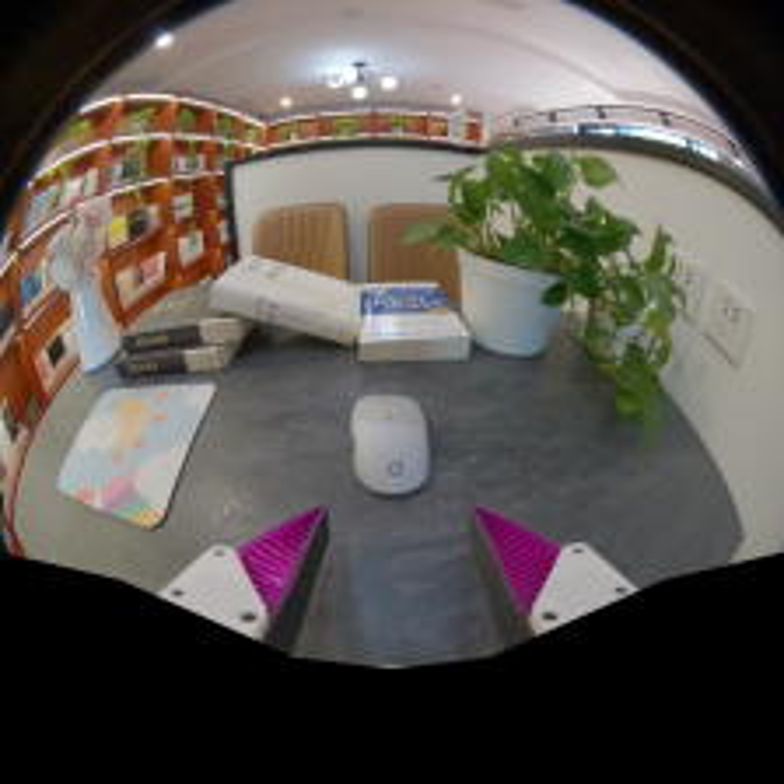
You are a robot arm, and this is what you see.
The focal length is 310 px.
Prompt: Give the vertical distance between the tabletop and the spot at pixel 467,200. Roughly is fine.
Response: 20 cm.

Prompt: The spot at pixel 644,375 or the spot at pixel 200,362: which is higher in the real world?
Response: The spot at pixel 644,375.

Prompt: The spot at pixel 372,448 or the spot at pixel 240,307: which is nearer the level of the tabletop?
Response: The spot at pixel 372,448.

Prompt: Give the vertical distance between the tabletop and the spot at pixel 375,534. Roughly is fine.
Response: 0 cm.

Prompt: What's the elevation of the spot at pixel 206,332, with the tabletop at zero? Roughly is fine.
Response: 5 cm.

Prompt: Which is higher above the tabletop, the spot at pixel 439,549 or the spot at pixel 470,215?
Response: The spot at pixel 470,215.

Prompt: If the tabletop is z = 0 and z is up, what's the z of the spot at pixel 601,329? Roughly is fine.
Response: 8 cm.

